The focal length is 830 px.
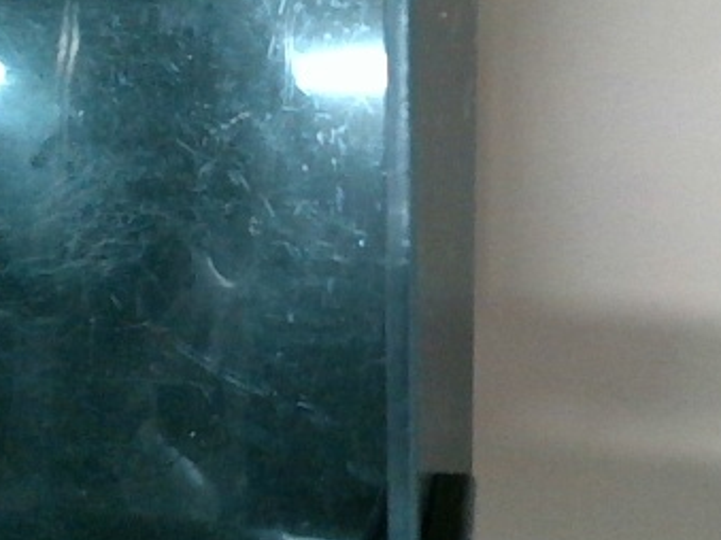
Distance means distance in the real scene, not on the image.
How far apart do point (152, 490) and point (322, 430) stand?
0.179ft

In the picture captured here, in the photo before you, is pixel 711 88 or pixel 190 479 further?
pixel 711 88

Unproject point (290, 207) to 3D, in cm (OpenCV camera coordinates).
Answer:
(-1.8, -1.7, 22.8)

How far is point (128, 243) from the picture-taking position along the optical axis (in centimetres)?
24.3

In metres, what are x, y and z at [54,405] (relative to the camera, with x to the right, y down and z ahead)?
(-0.088, 0.039, 0.257)

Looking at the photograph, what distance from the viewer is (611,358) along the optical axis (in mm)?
287

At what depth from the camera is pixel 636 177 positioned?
0.280 meters

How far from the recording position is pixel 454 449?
0.176 metres

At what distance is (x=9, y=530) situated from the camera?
0.868 ft

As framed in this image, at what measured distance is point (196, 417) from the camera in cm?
24.4

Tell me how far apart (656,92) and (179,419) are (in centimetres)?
18.9

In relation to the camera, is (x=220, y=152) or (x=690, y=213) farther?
(x=690, y=213)

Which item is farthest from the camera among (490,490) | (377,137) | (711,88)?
(490,490)

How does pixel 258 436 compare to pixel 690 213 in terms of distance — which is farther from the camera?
pixel 690 213

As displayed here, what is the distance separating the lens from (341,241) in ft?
0.740

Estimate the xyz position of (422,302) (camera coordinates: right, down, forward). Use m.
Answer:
(0.010, 0.005, 0.130)

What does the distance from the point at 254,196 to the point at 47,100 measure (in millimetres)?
66

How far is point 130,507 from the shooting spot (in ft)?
0.829

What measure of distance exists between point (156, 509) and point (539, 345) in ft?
0.443

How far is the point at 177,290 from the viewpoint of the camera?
0.791 ft

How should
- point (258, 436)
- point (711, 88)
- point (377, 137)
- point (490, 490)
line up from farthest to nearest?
point (490, 490)
point (711, 88)
point (258, 436)
point (377, 137)

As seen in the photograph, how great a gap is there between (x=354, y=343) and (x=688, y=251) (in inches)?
5.09

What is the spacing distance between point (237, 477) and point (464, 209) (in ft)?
0.367
